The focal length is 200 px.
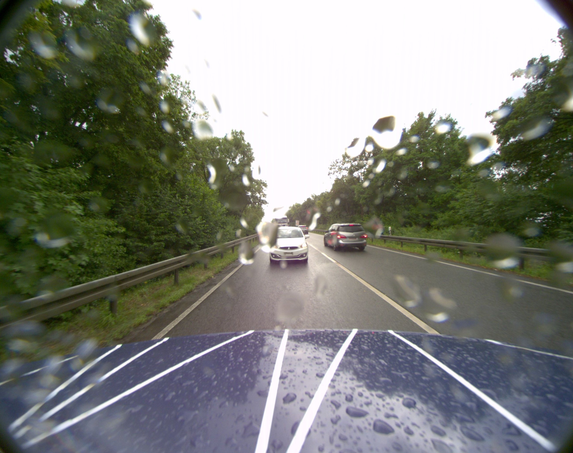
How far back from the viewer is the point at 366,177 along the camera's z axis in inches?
887

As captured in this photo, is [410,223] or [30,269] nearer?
[30,269]

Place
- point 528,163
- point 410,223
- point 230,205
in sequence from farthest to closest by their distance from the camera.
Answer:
1. point 230,205
2. point 410,223
3. point 528,163

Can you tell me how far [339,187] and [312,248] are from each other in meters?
16.6

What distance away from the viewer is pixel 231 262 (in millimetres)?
8906

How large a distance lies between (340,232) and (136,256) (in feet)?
28.8

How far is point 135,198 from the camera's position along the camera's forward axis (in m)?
7.74

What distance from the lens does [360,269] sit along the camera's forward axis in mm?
7350

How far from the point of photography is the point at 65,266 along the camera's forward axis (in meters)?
4.05

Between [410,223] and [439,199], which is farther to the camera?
[410,223]

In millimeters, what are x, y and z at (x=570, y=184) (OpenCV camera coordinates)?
(9236, -1457, 6570)

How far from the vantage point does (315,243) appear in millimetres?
17688

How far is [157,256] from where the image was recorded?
733 cm

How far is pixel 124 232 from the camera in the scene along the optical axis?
261 inches

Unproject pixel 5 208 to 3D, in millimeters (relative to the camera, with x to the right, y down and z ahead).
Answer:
(-5185, -368, 3694)

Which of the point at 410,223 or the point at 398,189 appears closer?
the point at 410,223

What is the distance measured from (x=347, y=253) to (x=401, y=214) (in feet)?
31.6

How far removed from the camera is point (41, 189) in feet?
12.0

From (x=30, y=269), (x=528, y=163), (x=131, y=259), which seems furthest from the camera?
(x=528, y=163)

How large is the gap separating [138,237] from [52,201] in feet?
14.2

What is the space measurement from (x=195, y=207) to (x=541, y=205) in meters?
14.4

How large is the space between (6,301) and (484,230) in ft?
47.2

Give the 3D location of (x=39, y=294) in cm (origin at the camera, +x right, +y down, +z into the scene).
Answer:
(-383, 101, 310)
